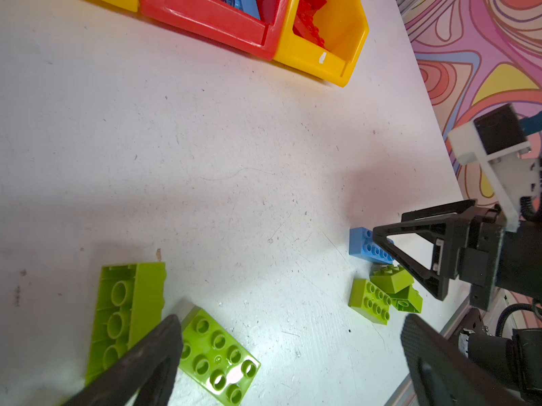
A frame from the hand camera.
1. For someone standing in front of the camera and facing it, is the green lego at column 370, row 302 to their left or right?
left
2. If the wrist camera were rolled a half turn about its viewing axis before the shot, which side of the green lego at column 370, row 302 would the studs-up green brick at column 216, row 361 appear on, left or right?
right
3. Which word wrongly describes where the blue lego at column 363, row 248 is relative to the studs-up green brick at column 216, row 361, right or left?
left
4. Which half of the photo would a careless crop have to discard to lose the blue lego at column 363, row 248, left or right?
right
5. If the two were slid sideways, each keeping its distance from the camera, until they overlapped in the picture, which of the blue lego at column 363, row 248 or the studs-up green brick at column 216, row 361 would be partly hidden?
the blue lego
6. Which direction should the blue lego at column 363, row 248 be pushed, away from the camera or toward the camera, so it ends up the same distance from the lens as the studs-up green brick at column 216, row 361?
toward the camera
